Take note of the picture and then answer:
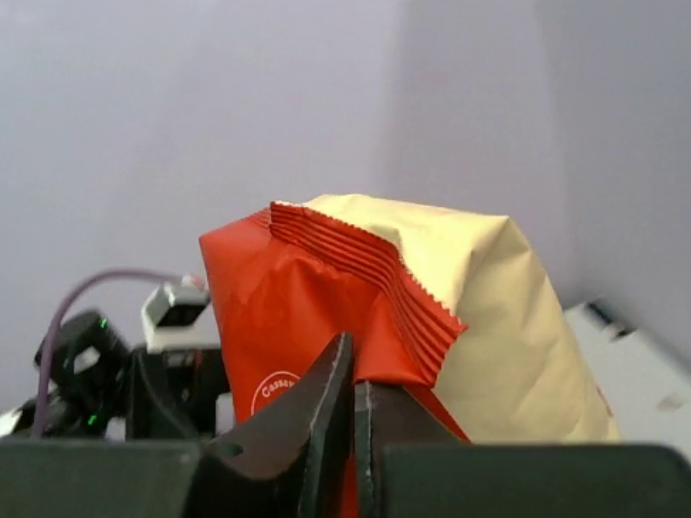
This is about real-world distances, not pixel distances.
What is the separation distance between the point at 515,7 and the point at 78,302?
77.4 cm

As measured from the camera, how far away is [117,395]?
0.54 meters

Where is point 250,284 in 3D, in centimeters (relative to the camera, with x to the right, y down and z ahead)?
(-3.0, 0.8, 17.7)

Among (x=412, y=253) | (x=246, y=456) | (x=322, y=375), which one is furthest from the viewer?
(x=412, y=253)

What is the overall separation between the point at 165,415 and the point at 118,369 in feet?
0.37

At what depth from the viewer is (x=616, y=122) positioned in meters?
0.77

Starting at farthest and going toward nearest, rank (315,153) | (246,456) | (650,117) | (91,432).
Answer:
1. (315,153)
2. (650,117)
3. (91,432)
4. (246,456)

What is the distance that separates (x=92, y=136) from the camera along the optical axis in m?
0.77

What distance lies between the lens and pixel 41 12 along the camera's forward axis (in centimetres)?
70.0

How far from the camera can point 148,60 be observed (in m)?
0.74

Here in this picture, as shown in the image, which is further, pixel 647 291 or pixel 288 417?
pixel 647 291

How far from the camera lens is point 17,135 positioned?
75.4cm

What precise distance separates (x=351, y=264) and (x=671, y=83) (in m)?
0.63

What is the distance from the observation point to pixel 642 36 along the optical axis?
2.121 feet

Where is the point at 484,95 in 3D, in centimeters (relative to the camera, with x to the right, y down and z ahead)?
(20.7, -24.2, 82.3)

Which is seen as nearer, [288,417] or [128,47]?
[288,417]

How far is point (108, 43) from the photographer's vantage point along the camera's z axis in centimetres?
72.3

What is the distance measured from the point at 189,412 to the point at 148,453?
0.51 metres

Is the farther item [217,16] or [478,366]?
[217,16]

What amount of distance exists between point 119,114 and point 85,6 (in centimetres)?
12.9

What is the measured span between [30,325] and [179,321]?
494 millimetres

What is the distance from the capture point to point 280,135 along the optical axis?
0.80 m

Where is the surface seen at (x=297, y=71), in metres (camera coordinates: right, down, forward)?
(-0.064, -0.253, 0.769)
